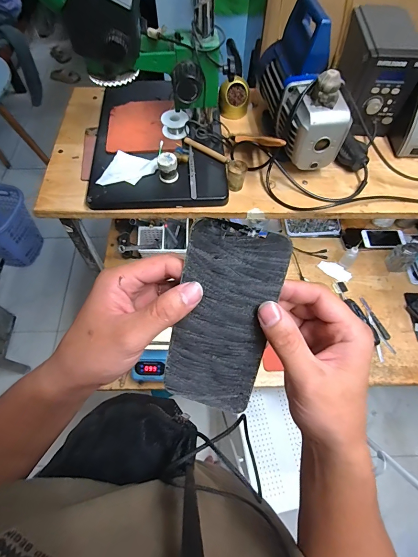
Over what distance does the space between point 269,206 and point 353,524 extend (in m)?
0.465

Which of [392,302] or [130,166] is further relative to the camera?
[392,302]

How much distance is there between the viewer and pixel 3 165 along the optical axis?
6.800ft

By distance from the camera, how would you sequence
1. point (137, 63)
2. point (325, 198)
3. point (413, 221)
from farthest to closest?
point (413, 221) > point (325, 198) > point (137, 63)

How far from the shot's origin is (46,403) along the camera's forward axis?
242mm

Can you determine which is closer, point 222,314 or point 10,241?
point 222,314

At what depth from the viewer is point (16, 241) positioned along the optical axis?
5.293 feet

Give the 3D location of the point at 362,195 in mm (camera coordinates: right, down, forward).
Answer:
(288, -156, 582)

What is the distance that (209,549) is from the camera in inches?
11.95

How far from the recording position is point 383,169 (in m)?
0.615

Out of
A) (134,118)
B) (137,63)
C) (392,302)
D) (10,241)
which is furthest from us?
(10,241)

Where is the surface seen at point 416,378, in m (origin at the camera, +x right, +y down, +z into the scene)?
(0.538, 0.260, 0.804)

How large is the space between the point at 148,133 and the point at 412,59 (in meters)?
0.485

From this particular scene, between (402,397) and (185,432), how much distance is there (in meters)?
1.417

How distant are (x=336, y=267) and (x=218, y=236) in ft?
2.721

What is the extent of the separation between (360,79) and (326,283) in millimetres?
542

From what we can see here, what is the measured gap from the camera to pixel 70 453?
37.0 cm

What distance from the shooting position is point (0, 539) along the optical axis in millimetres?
209

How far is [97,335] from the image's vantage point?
22.3cm

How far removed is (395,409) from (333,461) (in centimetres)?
143.8

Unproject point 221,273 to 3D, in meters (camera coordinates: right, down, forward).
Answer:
(0.010, -0.004, 0.233)

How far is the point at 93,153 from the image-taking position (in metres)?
0.624

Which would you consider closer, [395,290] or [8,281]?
[395,290]
